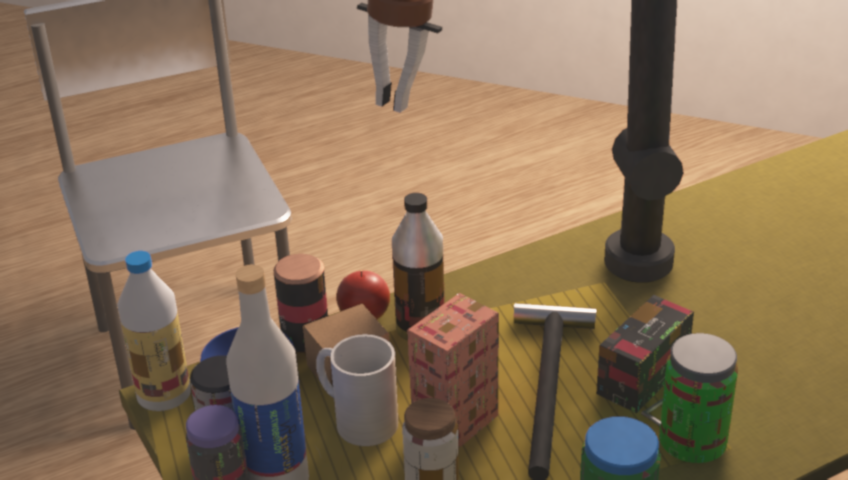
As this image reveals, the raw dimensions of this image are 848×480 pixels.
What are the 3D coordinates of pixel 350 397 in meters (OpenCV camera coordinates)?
(-0.087, 0.187, 1.501)

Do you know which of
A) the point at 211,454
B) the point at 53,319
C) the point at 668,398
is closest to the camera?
the point at 211,454

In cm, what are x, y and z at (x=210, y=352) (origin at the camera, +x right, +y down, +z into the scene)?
(-28.0, 14.8, 165.9)

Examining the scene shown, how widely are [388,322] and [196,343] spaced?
1.427 metres

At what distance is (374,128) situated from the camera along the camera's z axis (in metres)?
3.915

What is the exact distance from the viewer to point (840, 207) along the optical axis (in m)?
1.944

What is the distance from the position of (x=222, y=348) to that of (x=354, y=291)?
7.50 inches

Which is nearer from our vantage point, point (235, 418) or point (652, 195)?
point (235, 418)

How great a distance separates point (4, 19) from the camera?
15.312 feet

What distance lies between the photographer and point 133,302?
1519 millimetres

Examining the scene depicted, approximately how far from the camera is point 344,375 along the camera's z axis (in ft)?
4.874

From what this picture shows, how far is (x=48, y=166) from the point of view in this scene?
12.410ft

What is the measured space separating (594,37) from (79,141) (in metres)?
1.621

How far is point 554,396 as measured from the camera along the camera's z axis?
1.576m

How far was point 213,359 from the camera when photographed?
1.495m

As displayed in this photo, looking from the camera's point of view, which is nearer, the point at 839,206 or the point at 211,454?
the point at 211,454

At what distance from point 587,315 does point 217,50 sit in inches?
56.31
